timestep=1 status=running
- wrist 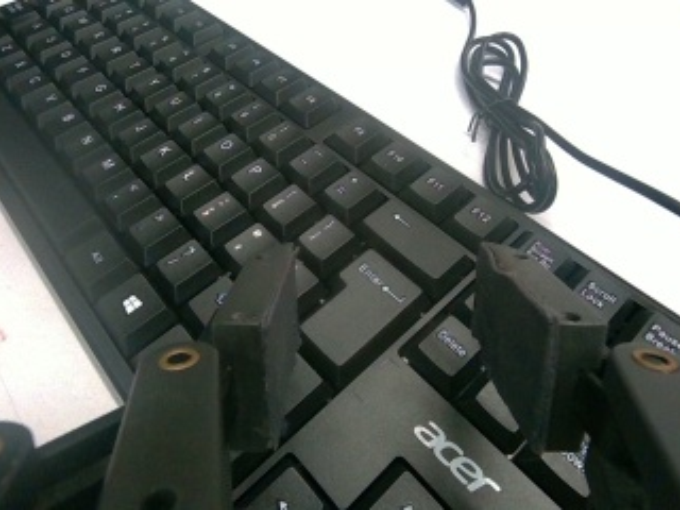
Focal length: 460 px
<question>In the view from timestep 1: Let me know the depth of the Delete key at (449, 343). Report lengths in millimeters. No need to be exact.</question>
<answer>123 mm</answer>
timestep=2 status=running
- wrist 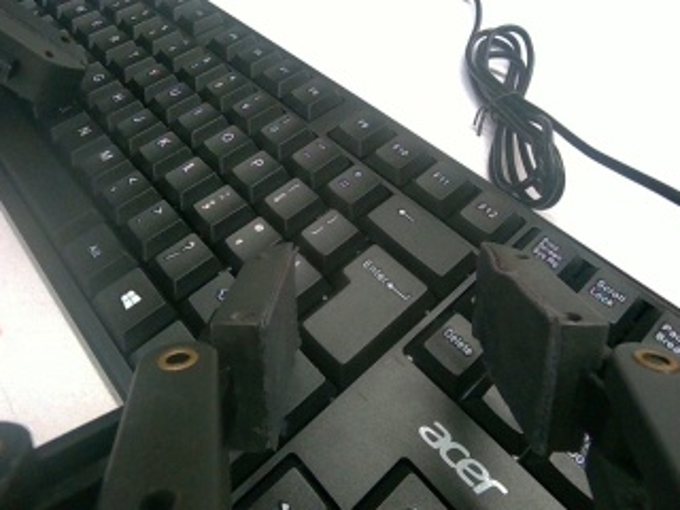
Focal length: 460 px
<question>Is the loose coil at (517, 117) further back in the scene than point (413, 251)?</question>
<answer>yes</answer>
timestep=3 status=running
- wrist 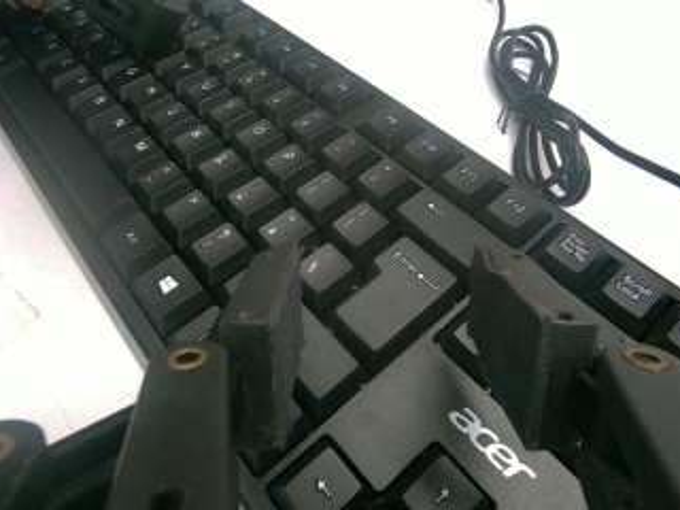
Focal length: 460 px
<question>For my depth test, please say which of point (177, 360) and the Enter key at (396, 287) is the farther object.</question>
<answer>the Enter key at (396, 287)</answer>
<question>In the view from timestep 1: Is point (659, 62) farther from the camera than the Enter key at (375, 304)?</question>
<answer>yes</answer>
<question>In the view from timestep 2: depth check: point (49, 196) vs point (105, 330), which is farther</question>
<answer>point (49, 196)</answer>
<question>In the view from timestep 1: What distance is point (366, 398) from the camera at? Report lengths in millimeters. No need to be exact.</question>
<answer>120 mm</answer>
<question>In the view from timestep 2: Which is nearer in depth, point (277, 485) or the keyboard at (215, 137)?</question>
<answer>point (277, 485)</answer>
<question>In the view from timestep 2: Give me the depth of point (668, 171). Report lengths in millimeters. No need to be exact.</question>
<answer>185 mm</answer>
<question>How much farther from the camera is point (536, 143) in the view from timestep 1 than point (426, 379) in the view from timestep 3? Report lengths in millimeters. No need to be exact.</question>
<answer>41 mm</answer>
